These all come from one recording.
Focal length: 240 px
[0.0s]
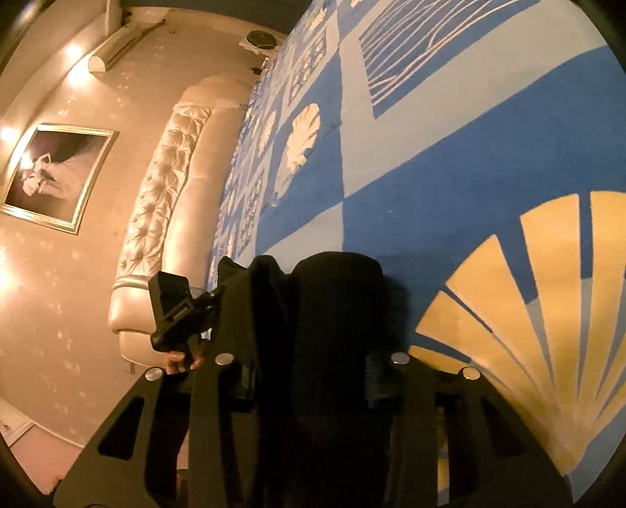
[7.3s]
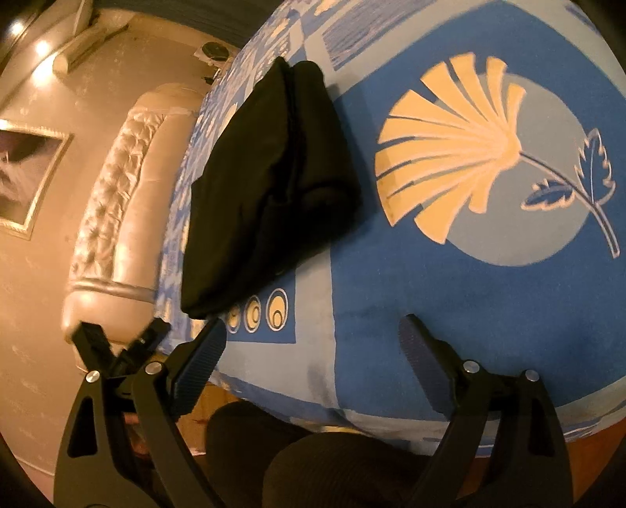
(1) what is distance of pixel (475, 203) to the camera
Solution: I'd estimate 0.092 m.
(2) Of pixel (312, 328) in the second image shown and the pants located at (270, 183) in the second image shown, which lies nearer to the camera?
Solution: The pants located at (270, 183) in the second image shown is closer.
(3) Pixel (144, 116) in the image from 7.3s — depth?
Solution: Somewhere near 1.163 m.
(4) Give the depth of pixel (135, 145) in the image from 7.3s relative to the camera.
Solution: 1.105 m, roughly.
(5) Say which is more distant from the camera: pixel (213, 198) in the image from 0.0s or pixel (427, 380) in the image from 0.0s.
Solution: pixel (213, 198) in the image from 0.0s
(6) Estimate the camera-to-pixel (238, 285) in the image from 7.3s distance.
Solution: Close to 0.210 m.
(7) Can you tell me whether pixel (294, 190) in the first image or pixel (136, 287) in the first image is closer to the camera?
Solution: Pixel (294, 190) in the first image, it seems.
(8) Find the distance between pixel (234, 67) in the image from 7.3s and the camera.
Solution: Roughly 0.988 m from the viewpoint.
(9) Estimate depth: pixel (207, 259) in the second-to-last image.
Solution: Around 1.133 m.
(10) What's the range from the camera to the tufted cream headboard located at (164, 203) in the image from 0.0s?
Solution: Looks like 1.141 m.
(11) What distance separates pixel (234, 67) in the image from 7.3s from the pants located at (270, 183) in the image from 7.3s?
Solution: approx 1.365 m
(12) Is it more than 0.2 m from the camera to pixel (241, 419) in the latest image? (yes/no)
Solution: Yes.
